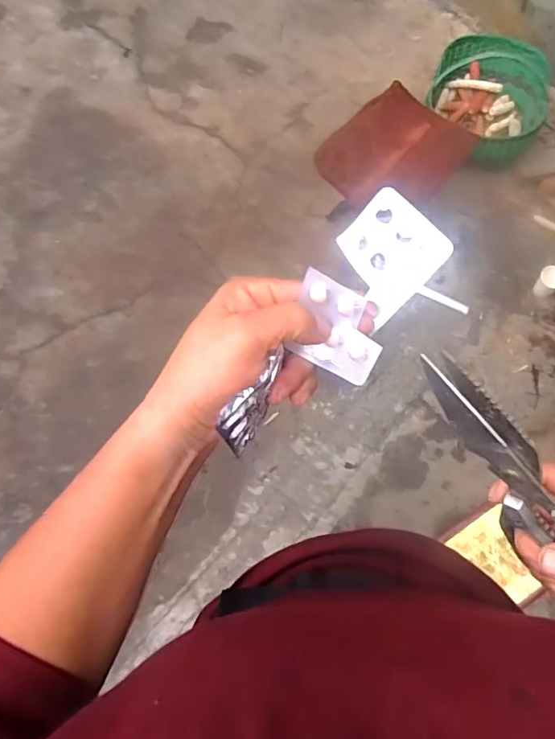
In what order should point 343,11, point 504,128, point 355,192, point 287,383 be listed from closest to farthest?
1. point 287,383
2. point 355,192
3. point 504,128
4. point 343,11

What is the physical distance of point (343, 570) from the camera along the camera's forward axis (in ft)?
1.20

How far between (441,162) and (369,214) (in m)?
1.14

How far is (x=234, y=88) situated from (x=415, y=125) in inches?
30.14

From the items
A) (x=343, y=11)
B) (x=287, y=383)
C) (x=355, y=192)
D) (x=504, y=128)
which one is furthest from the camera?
(x=343, y=11)

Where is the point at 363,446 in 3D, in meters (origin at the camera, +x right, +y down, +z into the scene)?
(0.238, 0.203, 1.363)

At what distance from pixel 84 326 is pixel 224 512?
0.71m

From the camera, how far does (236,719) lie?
18.5 centimetres

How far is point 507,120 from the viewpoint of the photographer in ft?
5.01

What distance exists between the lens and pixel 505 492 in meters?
0.31

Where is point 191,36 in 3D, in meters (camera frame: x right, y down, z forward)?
(-0.321, -1.277, 1.875)

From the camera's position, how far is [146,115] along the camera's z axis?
1.78 m

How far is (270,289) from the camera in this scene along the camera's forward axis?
28.2cm

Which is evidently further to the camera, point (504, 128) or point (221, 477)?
point (504, 128)

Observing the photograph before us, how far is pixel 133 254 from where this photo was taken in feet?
5.27

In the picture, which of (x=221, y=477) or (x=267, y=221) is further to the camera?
(x=267, y=221)

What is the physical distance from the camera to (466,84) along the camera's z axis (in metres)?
1.57

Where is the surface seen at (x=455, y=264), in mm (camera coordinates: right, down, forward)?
(537, -318, 1436)

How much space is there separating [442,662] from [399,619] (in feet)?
0.09

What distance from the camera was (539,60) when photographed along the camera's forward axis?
4.511 ft

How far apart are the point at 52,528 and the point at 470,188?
1697mm

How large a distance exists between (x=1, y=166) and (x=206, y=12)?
3.377 feet

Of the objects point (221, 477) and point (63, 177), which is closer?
point (221, 477)
